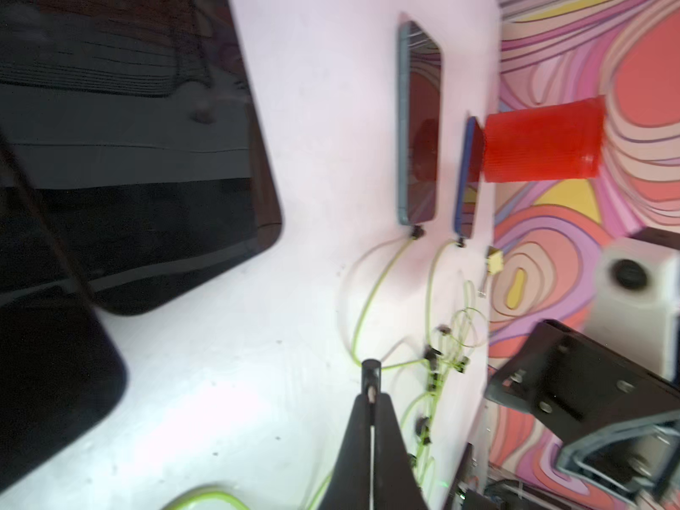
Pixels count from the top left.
**How far is point [274, 35] from where the picture was taken (centimeters)?**
around 13.1 cm

**How far is point [377, 196] from where the picture was taken (centimeters)?**
around 20.9 cm

**How far is point [658, 56] from where the picture was taken (centimeters)?**
around 39.3 cm

